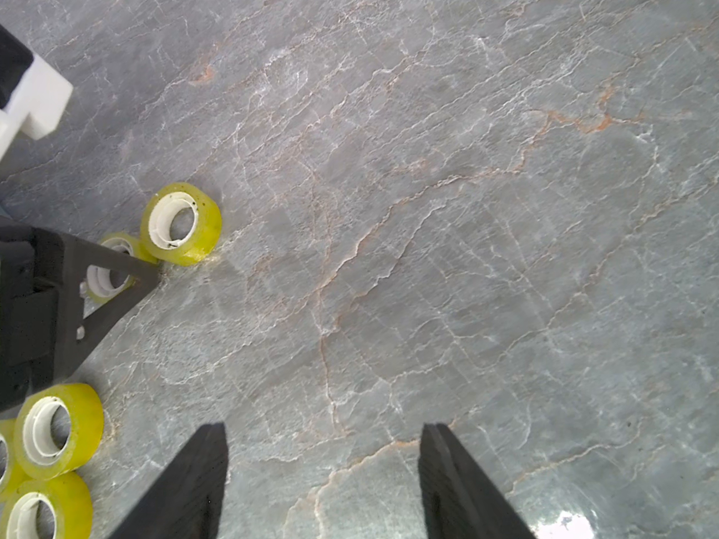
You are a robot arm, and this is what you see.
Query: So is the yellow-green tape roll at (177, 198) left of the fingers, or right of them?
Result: Should be left.
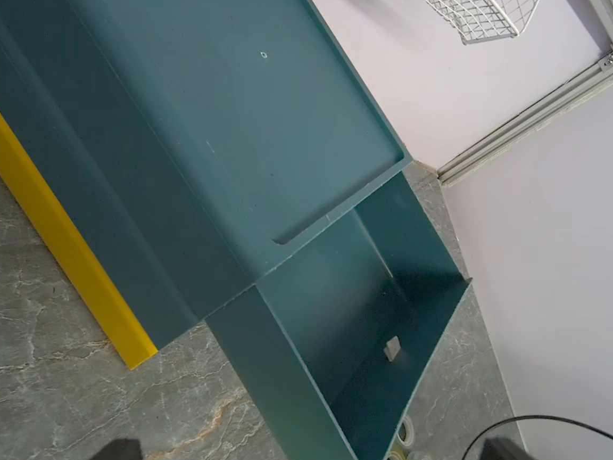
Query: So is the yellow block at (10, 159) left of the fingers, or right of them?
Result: Should be left.
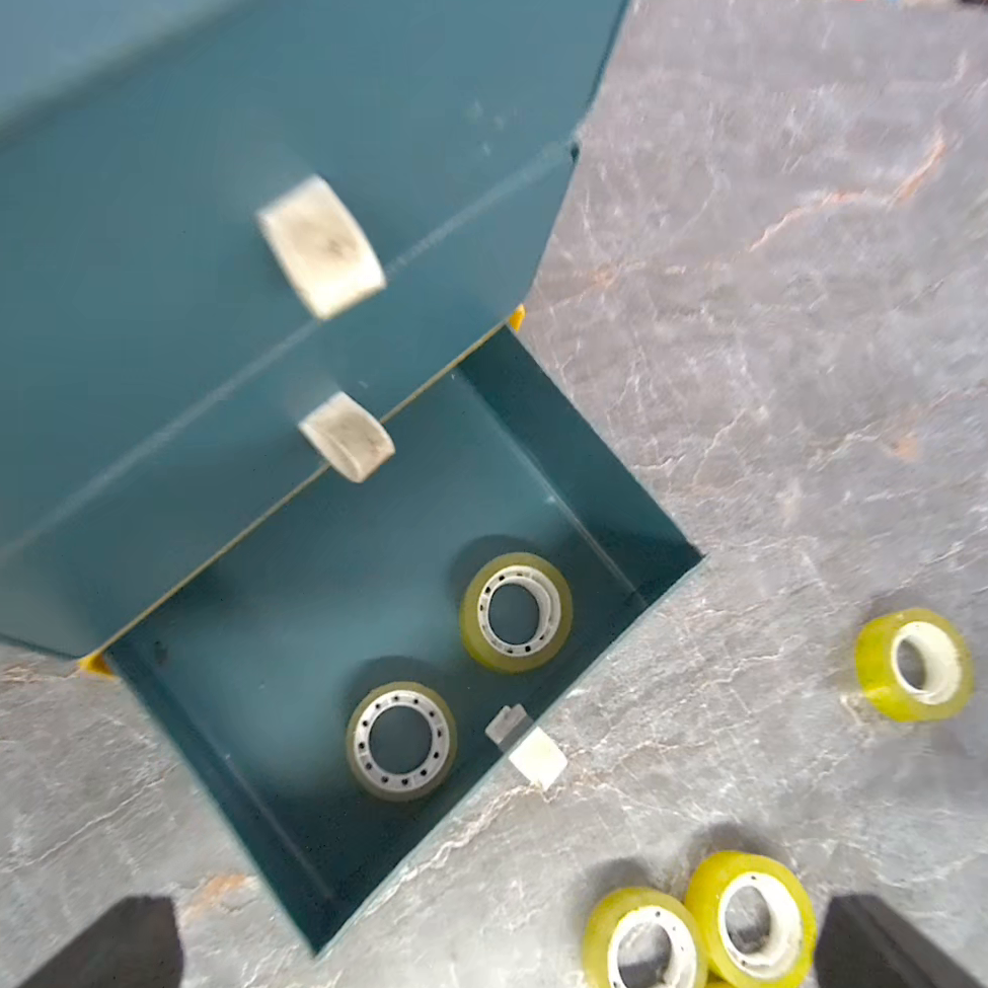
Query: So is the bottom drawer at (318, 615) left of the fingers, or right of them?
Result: Should be left.
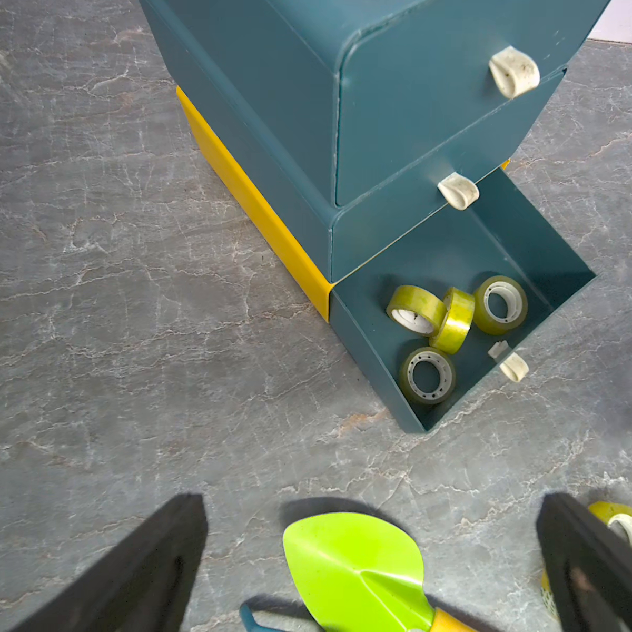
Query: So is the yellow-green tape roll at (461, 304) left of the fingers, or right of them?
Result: Should be right.
